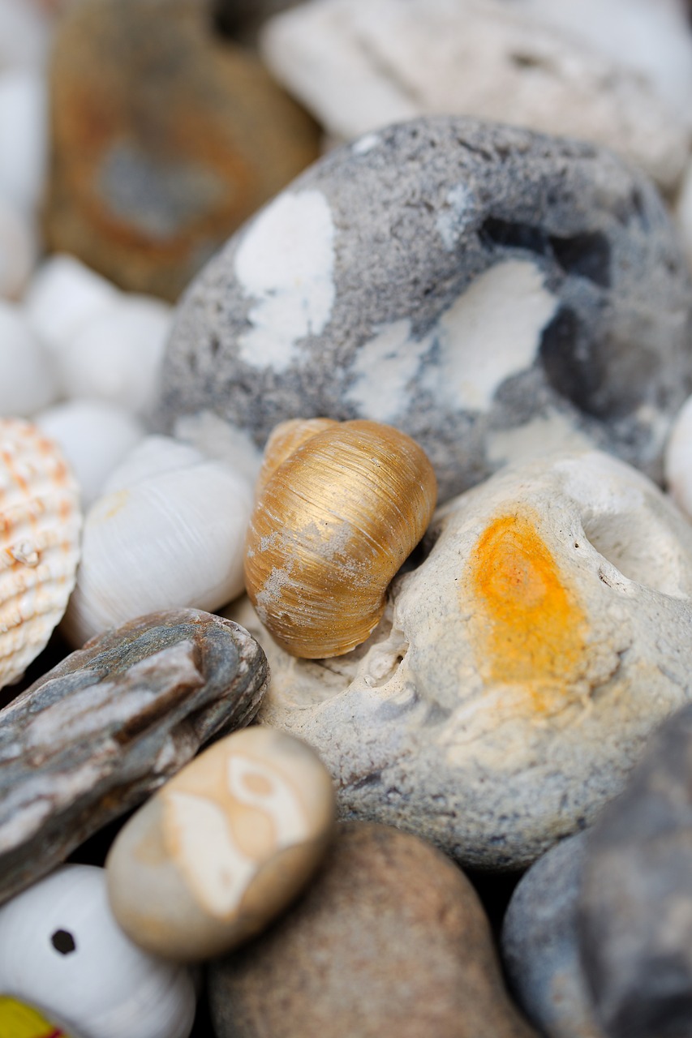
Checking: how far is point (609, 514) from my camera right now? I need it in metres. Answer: 0.098
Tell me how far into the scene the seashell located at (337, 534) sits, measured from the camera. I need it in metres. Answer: 0.090
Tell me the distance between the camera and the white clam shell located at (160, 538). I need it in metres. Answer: 0.101
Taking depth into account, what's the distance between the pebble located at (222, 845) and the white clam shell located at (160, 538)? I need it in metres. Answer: 0.033
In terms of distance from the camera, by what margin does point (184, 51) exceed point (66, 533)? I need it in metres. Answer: 0.042
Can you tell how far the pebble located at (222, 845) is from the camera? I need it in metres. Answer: 0.076
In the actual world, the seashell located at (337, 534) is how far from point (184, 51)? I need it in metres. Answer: 0.085
